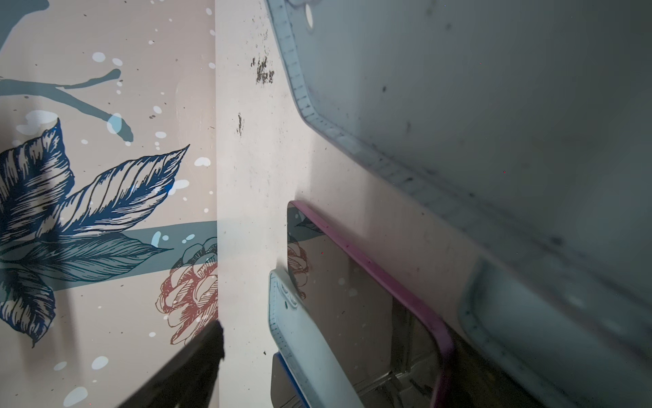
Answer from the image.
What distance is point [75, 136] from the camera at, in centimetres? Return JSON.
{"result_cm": 34.2}

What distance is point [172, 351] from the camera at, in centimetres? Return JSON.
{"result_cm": 49.1}

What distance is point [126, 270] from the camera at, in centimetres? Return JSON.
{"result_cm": 41.4}

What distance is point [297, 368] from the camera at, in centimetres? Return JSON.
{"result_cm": 21.3}

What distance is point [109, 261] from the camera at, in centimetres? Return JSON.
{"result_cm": 39.8}

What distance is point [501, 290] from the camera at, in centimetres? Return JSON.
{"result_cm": 8.5}

